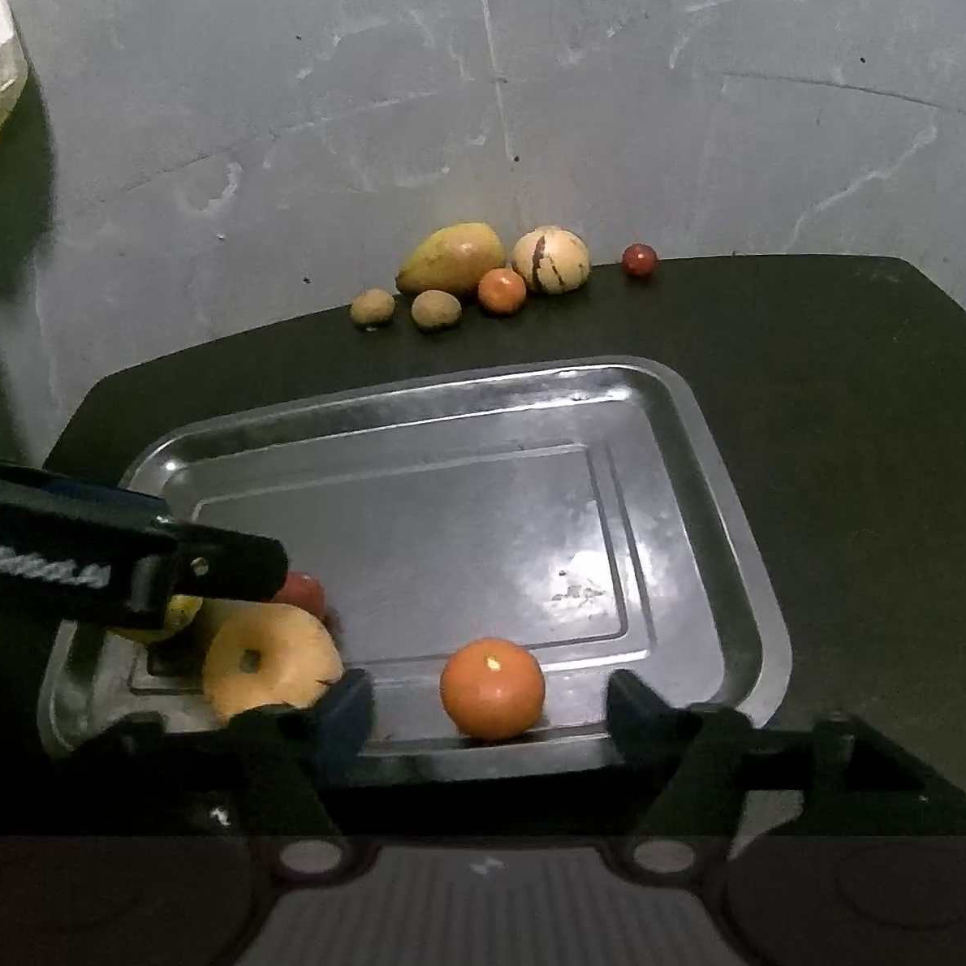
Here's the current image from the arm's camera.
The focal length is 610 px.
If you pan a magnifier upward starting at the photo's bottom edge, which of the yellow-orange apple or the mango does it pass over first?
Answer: The yellow-orange apple.
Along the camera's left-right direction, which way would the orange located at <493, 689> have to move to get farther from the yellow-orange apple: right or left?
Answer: Right.
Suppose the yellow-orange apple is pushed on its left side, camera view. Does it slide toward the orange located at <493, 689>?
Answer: Yes.
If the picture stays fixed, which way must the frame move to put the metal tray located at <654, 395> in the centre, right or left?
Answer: Right.
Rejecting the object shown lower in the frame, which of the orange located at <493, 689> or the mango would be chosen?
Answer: The mango.
